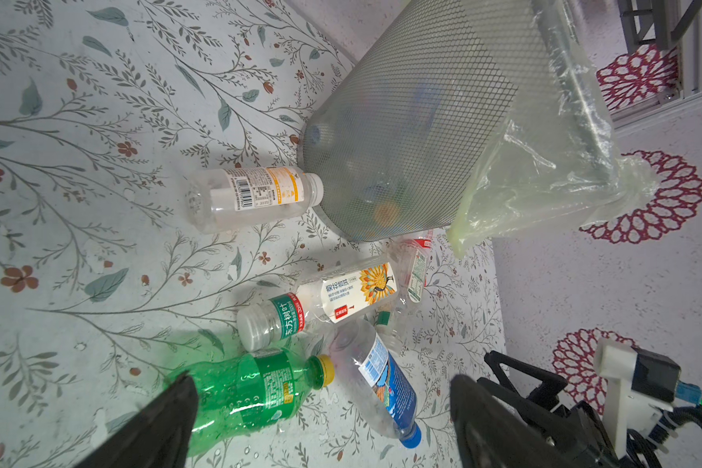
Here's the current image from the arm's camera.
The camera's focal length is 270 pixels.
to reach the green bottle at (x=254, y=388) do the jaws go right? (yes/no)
No.
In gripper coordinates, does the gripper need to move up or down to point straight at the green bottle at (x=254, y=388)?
The gripper should go down.
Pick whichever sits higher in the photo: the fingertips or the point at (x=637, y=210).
The point at (x=637, y=210) is higher in the photo.
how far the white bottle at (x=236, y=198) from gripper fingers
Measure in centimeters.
19.8cm from the fingertips.
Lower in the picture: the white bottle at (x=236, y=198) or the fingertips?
In the picture, the fingertips appear lower than the white bottle at (x=236, y=198).
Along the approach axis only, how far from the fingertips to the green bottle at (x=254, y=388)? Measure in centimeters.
8.8cm more.
